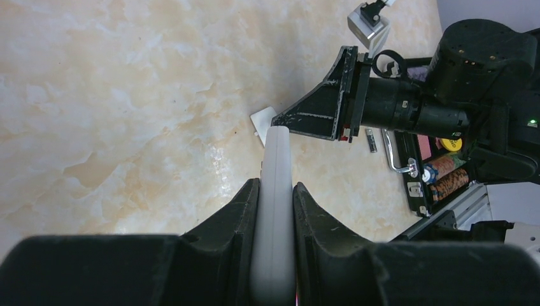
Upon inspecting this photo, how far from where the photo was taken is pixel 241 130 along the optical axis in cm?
34.8

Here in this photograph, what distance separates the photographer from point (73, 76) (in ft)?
0.835

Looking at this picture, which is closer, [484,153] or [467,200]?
[484,153]

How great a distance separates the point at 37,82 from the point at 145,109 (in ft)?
0.293

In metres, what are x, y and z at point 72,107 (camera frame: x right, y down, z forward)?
(-0.188, -0.042, 0.252)

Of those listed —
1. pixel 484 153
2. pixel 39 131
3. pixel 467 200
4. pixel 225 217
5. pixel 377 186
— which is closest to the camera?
pixel 225 217

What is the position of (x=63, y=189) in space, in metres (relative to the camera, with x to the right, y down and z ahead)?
(-0.190, 0.032, 0.245)

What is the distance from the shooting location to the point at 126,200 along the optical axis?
0.891 ft

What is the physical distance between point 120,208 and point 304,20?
35.9 centimetres

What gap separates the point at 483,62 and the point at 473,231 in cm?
40.2

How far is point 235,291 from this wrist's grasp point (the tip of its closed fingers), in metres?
0.083

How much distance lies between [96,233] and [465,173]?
67.9 centimetres

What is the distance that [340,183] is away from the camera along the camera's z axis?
43.9 centimetres

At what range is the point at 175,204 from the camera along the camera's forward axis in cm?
29.7

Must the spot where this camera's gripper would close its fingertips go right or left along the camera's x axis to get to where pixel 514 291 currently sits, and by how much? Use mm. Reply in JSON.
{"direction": "right", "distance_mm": 27}

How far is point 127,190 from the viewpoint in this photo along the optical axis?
0.273 metres

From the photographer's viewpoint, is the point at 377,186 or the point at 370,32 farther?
the point at 377,186

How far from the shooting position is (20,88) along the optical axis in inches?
9.19

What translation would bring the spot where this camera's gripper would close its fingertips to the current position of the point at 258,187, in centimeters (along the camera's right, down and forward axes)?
(-0.8, -0.2, -1.2)

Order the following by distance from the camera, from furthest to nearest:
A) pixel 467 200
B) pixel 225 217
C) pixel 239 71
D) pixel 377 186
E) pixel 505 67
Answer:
pixel 467 200 > pixel 377 186 > pixel 239 71 > pixel 505 67 > pixel 225 217

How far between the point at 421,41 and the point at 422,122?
1.434 ft

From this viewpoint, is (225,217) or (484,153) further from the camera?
(484,153)

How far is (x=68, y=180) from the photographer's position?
0.810 ft

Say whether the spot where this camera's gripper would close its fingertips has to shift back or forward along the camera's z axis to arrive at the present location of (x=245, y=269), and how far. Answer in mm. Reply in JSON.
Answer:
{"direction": "back", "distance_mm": 66}

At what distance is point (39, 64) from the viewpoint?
24.1 cm

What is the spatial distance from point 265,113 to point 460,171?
0.475 m

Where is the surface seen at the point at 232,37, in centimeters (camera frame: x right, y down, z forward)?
(-5.3, -14.8, 35.1)
